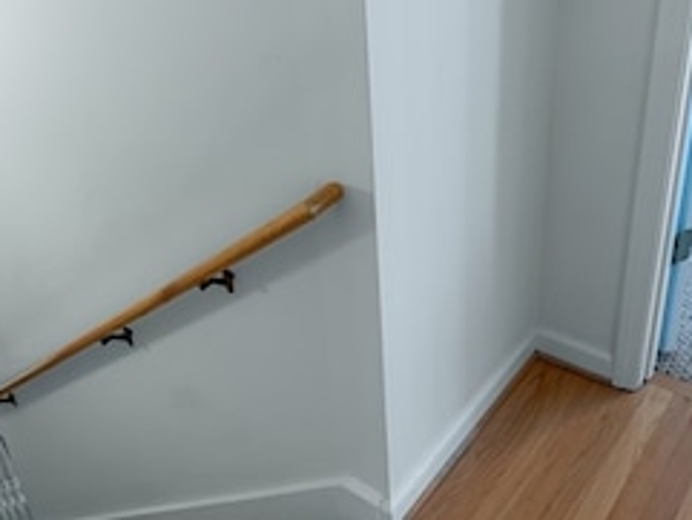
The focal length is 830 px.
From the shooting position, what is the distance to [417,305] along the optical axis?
160cm

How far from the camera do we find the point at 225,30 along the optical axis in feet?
4.42

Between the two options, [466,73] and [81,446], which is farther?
[81,446]

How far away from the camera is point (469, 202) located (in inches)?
65.3

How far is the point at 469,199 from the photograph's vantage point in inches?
65.1

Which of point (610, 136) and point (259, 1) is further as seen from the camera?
point (610, 136)

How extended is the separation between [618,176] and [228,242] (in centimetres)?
87

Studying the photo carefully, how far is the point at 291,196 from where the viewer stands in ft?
4.76

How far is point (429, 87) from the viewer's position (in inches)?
54.9

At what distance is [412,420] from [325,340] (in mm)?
277

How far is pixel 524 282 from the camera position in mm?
2030

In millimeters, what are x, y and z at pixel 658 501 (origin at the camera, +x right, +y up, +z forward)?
(669, -506, 1805)

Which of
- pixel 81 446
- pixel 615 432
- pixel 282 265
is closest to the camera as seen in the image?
pixel 282 265

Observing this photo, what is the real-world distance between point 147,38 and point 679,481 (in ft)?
4.75

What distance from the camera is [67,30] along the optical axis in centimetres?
164

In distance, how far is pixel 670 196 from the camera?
1772mm

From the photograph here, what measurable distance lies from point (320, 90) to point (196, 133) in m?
0.35

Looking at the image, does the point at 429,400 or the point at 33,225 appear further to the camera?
the point at 33,225

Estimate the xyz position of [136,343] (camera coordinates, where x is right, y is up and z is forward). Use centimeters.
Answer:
(-53, -20, 215)

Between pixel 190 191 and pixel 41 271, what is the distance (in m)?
0.83

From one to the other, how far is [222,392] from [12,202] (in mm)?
781

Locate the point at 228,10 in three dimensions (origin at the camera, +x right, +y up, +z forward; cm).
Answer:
(-19, 41, 132)

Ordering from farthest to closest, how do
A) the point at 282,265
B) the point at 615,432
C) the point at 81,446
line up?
the point at 81,446, the point at 615,432, the point at 282,265
